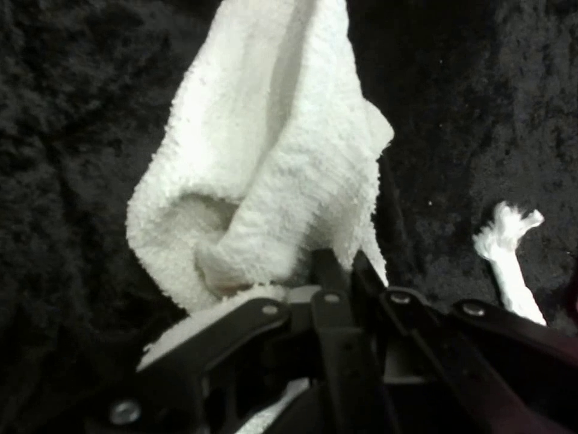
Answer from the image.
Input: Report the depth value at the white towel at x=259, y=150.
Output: Around 0.151m.
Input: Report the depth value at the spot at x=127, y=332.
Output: Around 0.164m.
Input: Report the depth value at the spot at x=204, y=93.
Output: Around 0.151m.
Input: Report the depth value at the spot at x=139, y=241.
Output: Around 0.150m.
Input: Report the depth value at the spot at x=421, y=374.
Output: Around 0.101m.
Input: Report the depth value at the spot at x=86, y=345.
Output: Around 0.159m.
